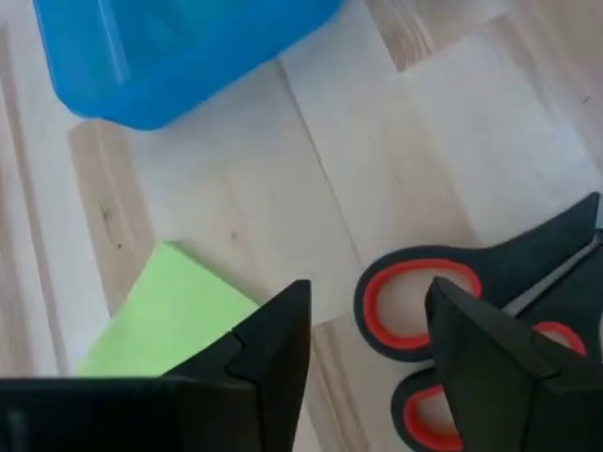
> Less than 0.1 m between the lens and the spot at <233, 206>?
No
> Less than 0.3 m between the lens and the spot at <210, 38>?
Yes
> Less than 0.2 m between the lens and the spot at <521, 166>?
Yes
